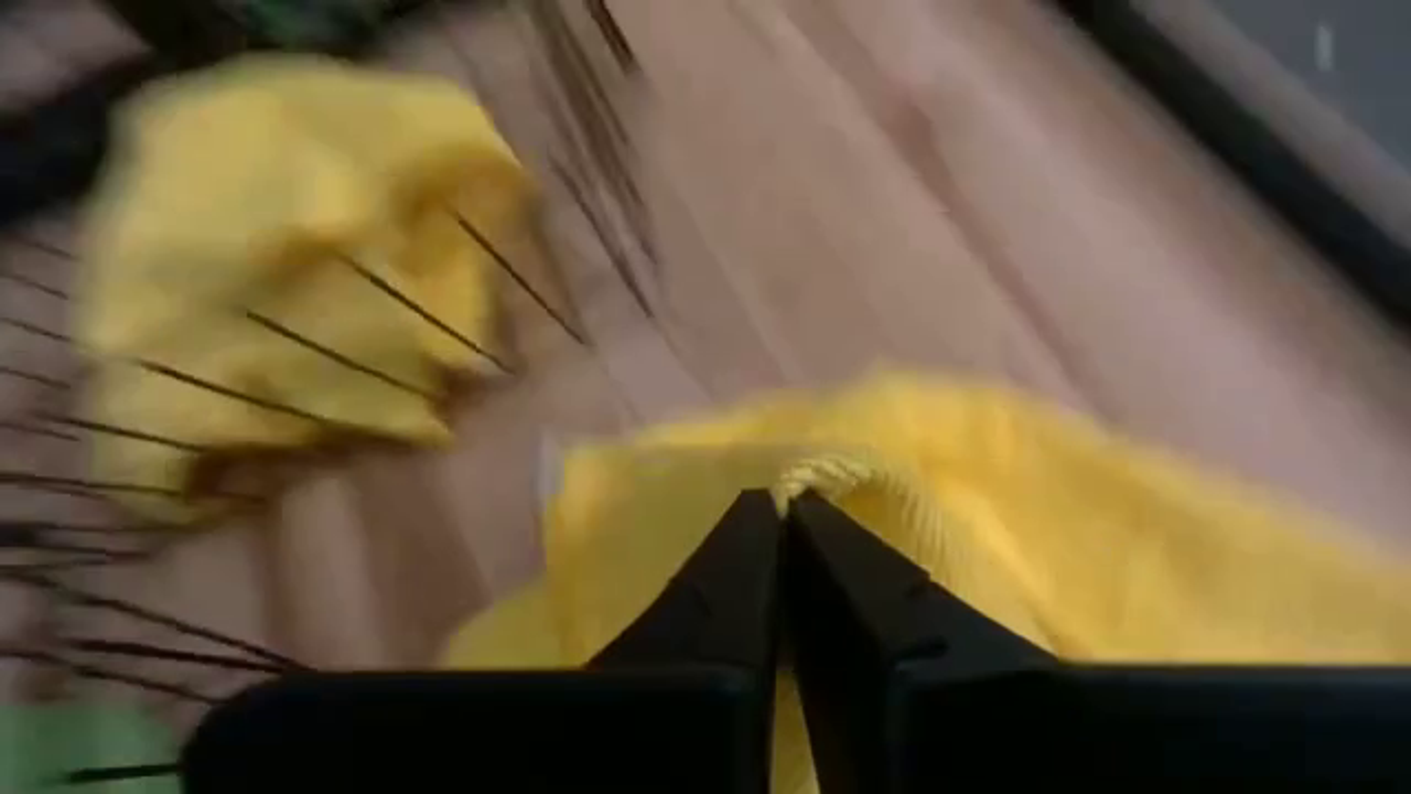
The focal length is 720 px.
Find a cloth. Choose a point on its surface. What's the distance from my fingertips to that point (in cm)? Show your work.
Where the fingertips would meet: at (786, 523), depth ~ 10.9 cm
Cloth: at (300, 164), depth ~ 28.4 cm
Ahead = object depth - fingertip depth = 28.4 - 10.9 = 17.5 cm
Right of the fingertips ~ -17.7 cm
Down from the fingertips ~ -11.3 cm
Total distance = sqrt(ahead**2 + right**2 + down**2) = sqrt(17.5**2 + (-17.7)**2 + (-11.3)**2) = 27.3 cm
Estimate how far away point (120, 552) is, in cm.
29.3
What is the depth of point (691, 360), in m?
0.284
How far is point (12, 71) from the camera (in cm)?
40.5
